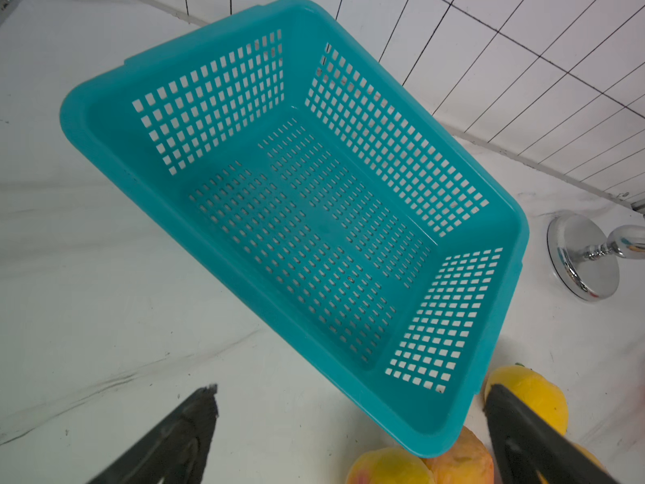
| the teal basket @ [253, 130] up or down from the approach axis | up |
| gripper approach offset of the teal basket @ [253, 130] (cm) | 28.9 |
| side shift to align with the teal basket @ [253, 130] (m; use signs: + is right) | -0.108 |
